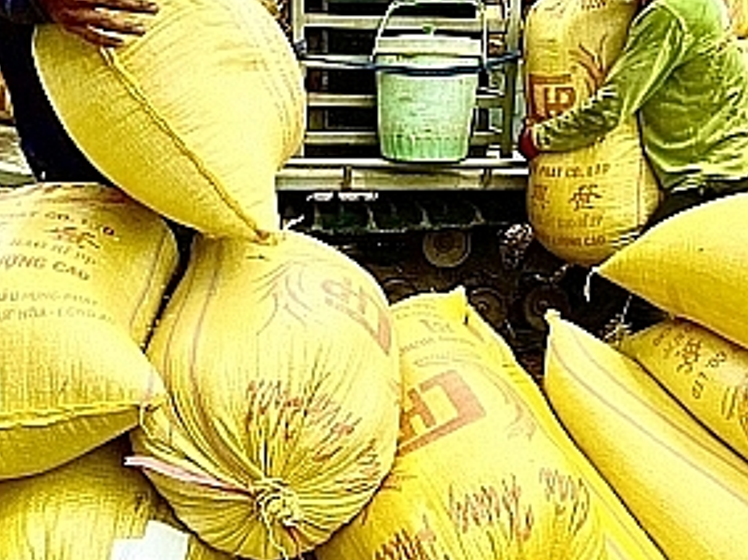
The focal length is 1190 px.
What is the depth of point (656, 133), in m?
3.389
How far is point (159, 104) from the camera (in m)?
2.058
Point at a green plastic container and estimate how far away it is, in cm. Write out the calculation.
Location: (426, 96)
Endpoints: (421, 159), (429, 33)
Span in pixels = sqrt((429 - 421)^2 + (159 - 33)^2) = 126 px
True span: about 39.8 cm
Distance from the camera = focal length * true span / span in pixels = 1190 * 39.8 / 126 = 375.9 cm
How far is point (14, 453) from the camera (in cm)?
179.8
